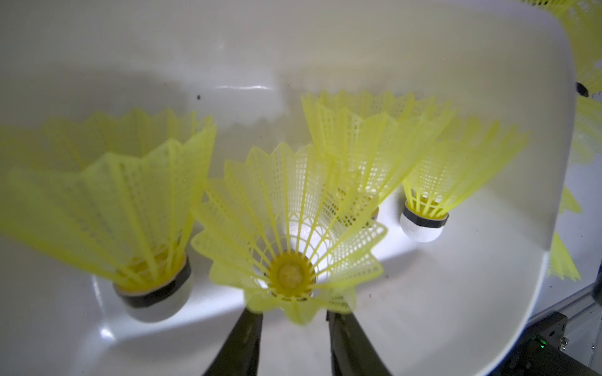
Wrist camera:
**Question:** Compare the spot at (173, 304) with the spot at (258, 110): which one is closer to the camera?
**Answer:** spot at (173, 304)

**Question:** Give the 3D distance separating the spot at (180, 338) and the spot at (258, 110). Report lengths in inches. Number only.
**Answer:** 4.8

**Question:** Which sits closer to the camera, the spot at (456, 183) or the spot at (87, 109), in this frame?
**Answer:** spot at (87, 109)

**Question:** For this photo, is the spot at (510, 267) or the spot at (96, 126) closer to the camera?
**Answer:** spot at (96, 126)

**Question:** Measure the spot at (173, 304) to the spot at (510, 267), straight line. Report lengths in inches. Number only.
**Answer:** 7.3

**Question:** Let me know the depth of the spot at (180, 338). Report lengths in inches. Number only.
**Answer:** 4.5

